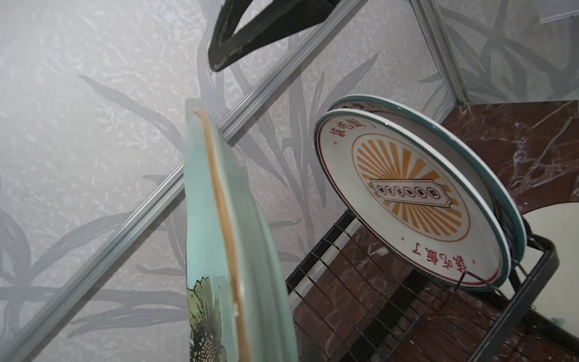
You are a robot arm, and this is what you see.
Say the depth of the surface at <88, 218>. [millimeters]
Roughly 489 mm
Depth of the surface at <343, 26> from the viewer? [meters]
Roughly 0.647 m
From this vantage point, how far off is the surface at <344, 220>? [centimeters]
Roughly 37.3 cm
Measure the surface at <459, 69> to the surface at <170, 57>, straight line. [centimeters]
Roughly 71.0 cm
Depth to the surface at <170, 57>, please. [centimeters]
Roughly 50.8 cm
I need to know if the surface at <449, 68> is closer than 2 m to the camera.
Yes
